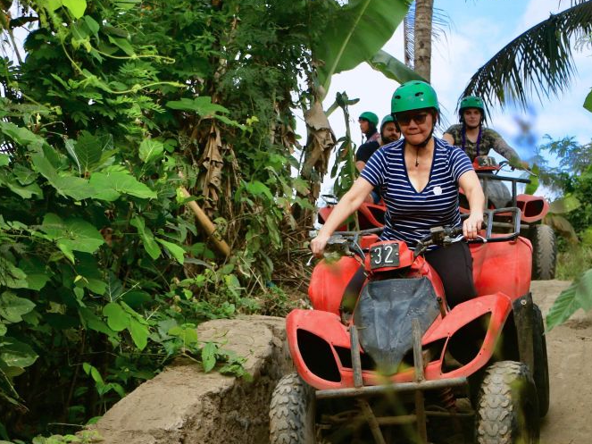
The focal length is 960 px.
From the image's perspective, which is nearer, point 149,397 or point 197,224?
point 149,397

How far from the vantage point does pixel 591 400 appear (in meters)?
6.55

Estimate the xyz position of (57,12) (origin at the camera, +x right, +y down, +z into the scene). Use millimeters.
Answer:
(-1346, -1185, 5442)

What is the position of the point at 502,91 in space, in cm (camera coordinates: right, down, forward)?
(452, -286, 2094)

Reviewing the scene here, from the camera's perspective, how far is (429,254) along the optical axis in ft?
17.5

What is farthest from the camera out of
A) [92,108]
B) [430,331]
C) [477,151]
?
[477,151]

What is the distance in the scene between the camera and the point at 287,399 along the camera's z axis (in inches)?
189

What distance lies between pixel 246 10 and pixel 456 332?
14.1 ft

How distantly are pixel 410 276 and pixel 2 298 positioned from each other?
6.75ft

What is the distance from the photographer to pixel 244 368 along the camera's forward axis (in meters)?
5.79

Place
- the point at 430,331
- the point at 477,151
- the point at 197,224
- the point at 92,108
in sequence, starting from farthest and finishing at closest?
the point at 477,151, the point at 197,224, the point at 92,108, the point at 430,331

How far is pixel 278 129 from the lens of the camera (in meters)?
8.67

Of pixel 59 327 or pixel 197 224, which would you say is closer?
pixel 59 327

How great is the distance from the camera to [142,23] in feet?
24.3

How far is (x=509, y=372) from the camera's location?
15.4 ft

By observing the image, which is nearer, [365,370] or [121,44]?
[365,370]

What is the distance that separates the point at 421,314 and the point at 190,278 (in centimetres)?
265

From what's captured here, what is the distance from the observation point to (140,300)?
5.57m

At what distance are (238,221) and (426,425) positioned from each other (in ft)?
11.3

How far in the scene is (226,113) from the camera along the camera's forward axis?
788 cm

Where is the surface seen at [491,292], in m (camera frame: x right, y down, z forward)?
(1.11, 0.40, 5.41)

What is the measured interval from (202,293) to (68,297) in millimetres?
2297

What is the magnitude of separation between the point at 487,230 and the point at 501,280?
1.16 ft
